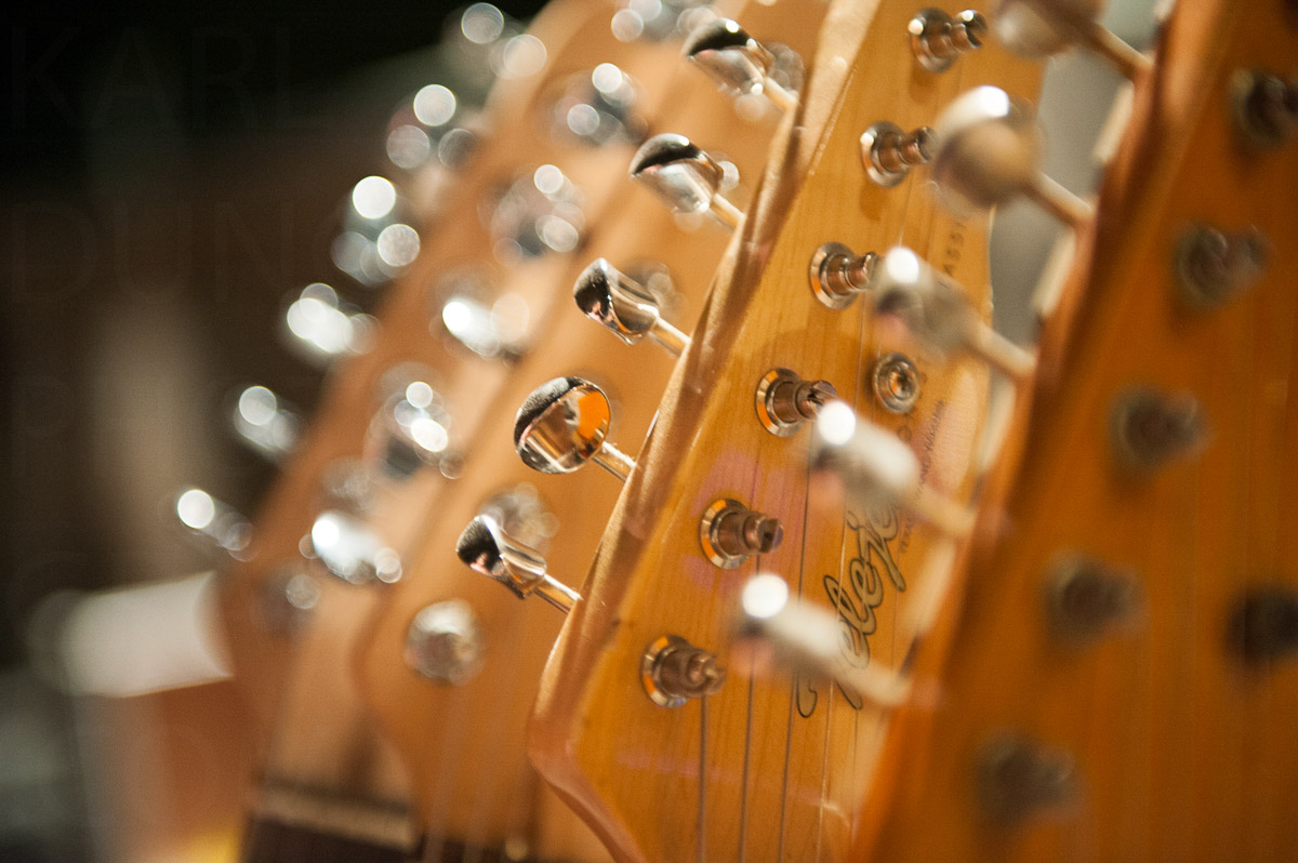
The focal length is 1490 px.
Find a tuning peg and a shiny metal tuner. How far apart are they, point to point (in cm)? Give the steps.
Tuning peg: at (942, 313), depth ≈ 21.2 cm
Shiny metal tuner: at (995, 157), depth ≈ 21.0 cm
Offset in the image plane ≈ 2.3 cm
Depth offset = 21.2 - 21.0 = 0.2 cm
Total distance = √(offset in the image plane² + depth offset²) = √(2.3² + 0.2²) = 2.3 cm
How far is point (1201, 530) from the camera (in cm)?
26.0
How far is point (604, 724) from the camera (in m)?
0.25
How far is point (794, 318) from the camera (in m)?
0.27
